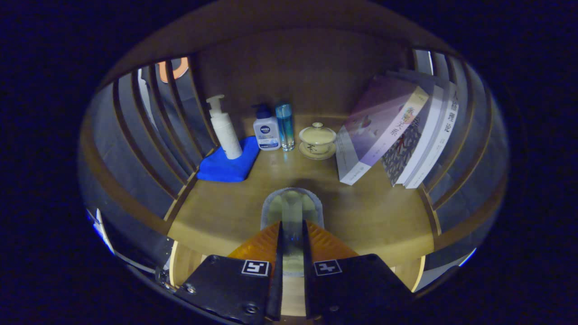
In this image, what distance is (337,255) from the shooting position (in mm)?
76

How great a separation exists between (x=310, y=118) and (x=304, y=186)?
7.39 inches

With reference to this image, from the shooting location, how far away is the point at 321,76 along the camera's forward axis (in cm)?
25.2

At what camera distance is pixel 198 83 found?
269 mm

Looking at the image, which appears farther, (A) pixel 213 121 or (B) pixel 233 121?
(B) pixel 233 121

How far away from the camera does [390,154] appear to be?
0.258 metres

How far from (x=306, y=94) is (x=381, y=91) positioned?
0.544ft

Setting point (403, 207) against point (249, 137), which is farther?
point (249, 137)

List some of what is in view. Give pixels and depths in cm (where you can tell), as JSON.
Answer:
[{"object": "folded blue cloth", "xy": [226, 167], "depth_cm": 29.4}, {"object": "slatted side wall", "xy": [149, 131]}, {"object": "white pump bottle", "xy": [224, 128], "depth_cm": 29.4}, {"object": "clear glass", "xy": [292, 212]}, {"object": "dark cap", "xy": [263, 113], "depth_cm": 29.2}, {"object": "wooden counter", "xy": [216, 216], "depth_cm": 22.0}]

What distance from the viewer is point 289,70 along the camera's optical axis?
9.78 inches

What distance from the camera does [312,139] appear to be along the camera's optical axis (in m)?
0.282

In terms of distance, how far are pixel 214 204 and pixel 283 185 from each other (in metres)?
0.144

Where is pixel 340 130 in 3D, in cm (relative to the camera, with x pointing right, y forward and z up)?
(11.3, 32.9, 9.2)

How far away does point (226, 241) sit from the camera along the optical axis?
0.599ft

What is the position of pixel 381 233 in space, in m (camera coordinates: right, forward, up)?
(0.138, 0.170, -0.124)

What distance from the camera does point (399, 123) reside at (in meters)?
0.150

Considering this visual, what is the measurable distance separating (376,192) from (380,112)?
161 mm

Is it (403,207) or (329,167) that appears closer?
(403,207)
